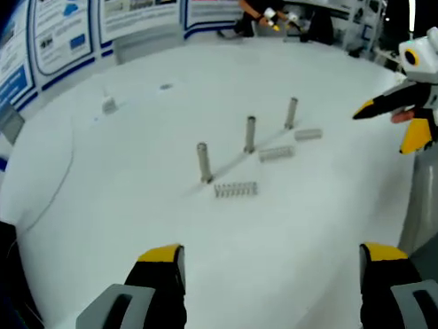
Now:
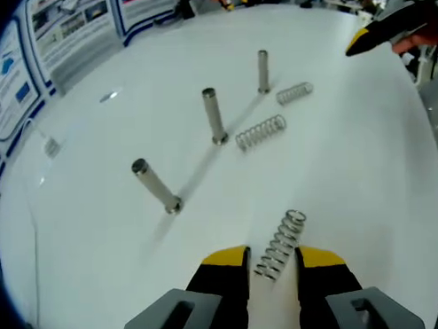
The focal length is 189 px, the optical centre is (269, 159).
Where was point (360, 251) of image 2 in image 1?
[313, 244]
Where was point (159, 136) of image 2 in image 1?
[206, 133]
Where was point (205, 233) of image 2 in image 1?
[221, 201]
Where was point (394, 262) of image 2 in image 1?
[336, 262]
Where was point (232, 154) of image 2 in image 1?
[254, 162]
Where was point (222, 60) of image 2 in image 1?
[266, 92]
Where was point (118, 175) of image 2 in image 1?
[166, 146]
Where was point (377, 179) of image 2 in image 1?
[343, 206]
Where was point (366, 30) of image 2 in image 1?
[372, 102]
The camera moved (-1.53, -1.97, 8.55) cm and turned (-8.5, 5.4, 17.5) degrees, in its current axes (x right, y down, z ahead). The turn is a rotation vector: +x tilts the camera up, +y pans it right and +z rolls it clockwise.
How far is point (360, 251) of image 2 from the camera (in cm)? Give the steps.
Same point in image 1: (313, 244)
Lens distortion: too large to triangulate
Estimated depth ≈ 11.4 cm
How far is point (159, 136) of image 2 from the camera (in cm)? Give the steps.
Same point in image 1: (206, 133)
Lens distortion: too large to triangulate
Estimated depth ≈ 19.1 cm
